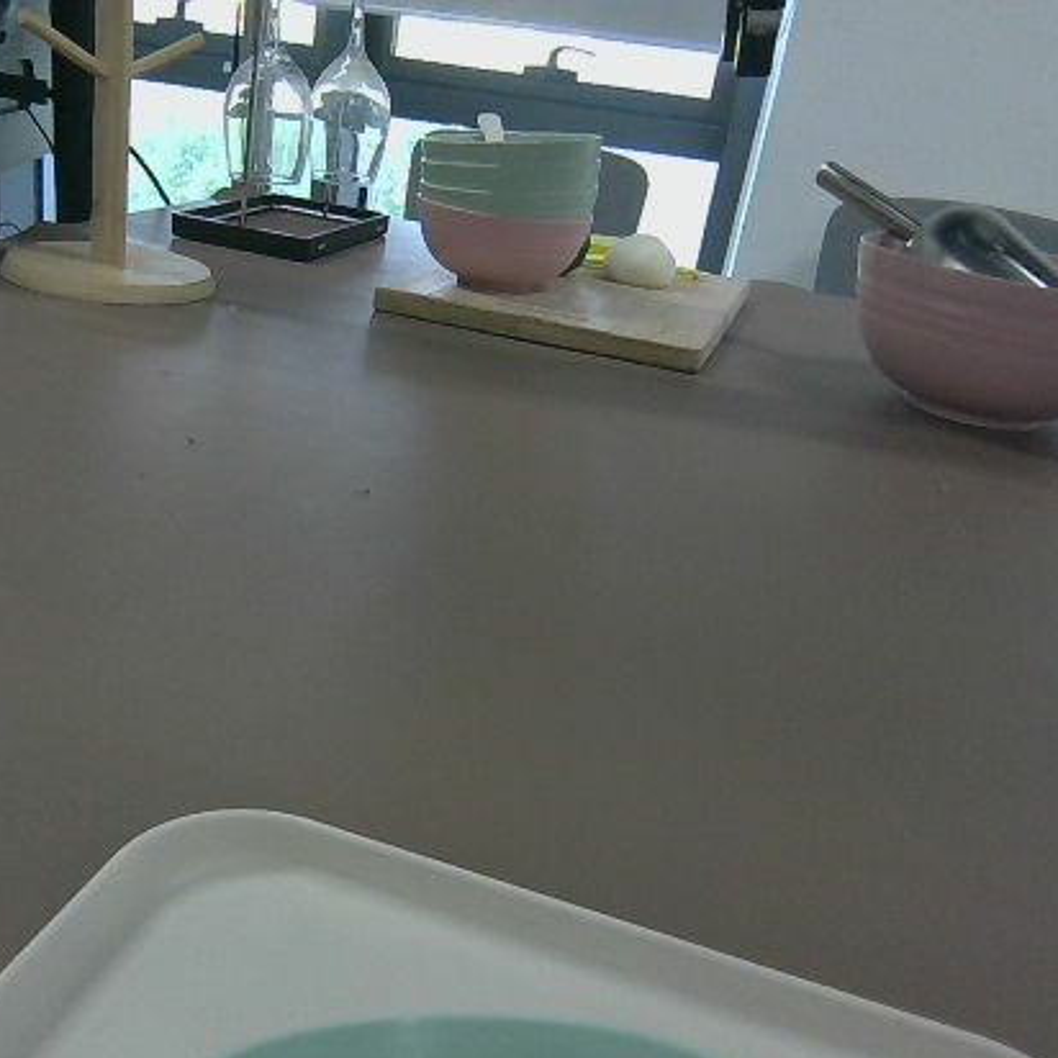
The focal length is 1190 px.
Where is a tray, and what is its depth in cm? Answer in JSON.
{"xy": [294, 229], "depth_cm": 103.9}
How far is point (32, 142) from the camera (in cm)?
107.3
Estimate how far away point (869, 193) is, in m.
0.810
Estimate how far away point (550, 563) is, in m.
0.479
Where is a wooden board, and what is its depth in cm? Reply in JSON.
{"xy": [668, 327], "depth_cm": 83.8}
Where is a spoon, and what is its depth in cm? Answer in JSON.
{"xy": [966, 237], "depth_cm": 75.3}
